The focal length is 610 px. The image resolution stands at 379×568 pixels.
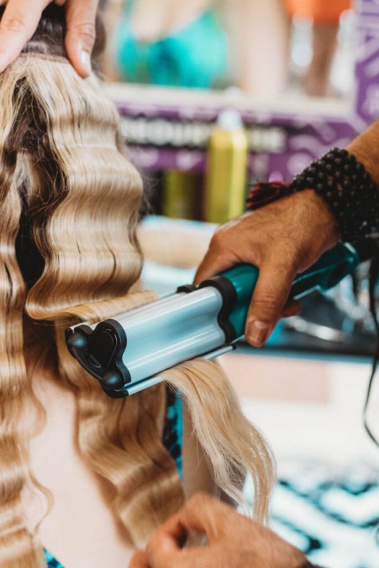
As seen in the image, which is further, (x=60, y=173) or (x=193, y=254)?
(x=193, y=254)

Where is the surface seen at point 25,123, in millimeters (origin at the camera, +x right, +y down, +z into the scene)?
(-198, -194, 732)

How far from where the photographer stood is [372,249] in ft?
3.31

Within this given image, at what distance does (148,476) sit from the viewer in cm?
80

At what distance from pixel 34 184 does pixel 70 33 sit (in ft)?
0.69

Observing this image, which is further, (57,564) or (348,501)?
(348,501)

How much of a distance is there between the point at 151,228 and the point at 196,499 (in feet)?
4.76

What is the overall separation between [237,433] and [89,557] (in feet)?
0.83

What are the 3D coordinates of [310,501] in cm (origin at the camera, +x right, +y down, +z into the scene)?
(22, 40, 112)

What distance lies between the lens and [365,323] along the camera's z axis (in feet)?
5.42

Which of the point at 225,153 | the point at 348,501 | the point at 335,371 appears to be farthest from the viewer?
the point at 225,153

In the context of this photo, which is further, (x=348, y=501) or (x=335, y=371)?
(x=335, y=371)

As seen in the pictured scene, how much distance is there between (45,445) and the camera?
790 mm

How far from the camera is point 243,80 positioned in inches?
83.9

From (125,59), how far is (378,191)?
1434 millimetres

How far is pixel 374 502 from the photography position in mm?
1128

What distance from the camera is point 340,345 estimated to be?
157cm

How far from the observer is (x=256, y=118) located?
84.7 inches

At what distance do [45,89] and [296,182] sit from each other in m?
0.40

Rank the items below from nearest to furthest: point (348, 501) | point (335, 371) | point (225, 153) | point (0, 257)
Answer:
point (0, 257) → point (348, 501) → point (335, 371) → point (225, 153)

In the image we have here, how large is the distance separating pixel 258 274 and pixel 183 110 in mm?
1486

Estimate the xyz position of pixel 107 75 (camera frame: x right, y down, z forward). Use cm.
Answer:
(-29, -74, 216)

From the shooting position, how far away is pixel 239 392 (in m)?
1.54
